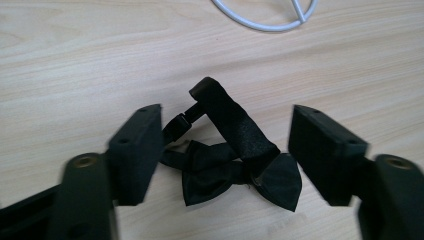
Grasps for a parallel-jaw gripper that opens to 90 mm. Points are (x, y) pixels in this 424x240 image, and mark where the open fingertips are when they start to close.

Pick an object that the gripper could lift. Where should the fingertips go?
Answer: [[196, 167], [254, 109]]

